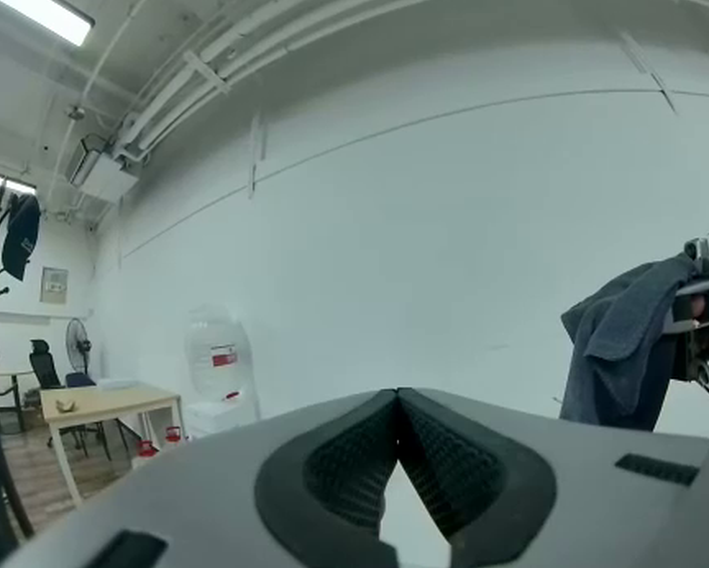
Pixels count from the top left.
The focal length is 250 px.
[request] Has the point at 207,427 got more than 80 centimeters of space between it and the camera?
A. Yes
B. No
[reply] A. Yes
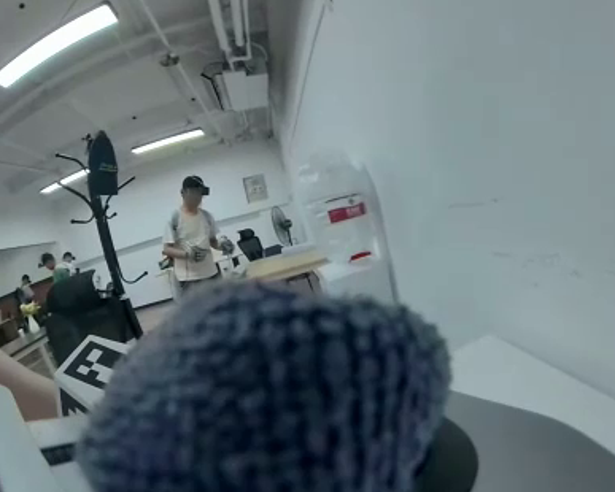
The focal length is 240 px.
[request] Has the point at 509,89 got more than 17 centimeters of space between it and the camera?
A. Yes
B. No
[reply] A. Yes
